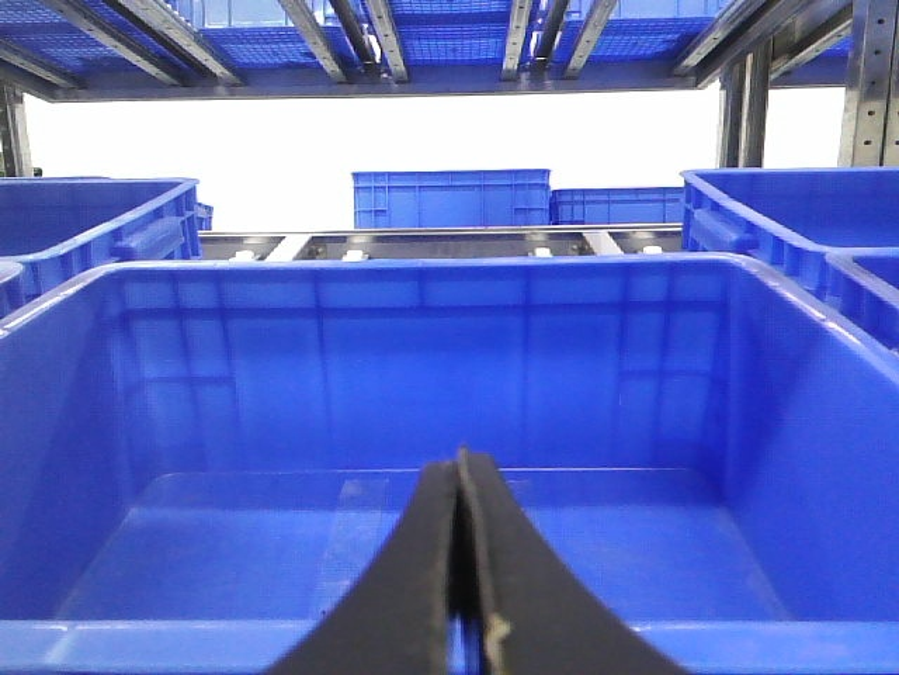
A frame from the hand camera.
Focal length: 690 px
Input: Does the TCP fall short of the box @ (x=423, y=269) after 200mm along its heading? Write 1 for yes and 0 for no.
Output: 1
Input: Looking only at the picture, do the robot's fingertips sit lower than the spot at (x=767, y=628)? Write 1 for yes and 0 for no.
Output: 0
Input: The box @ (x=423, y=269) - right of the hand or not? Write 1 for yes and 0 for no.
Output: 0
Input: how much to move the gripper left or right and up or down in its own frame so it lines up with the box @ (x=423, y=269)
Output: 20mm left / 56mm down
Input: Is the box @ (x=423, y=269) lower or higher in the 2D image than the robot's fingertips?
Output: higher
